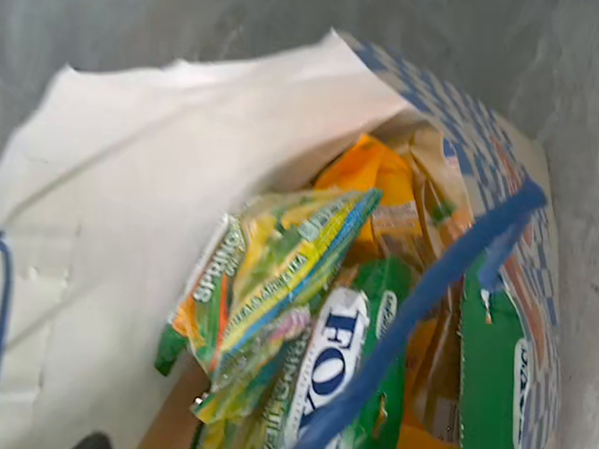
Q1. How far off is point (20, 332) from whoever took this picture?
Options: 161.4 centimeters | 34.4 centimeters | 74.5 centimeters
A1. 34.4 centimeters

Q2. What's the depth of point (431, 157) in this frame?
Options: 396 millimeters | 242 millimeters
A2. 396 millimeters

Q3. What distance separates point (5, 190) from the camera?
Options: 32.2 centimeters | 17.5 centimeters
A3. 32.2 centimeters

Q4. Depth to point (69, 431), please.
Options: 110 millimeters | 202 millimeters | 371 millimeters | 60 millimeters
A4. 371 millimeters

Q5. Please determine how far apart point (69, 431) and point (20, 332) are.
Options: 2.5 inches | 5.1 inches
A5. 2.5 inches

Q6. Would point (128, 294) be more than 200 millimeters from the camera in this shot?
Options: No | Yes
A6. Yes

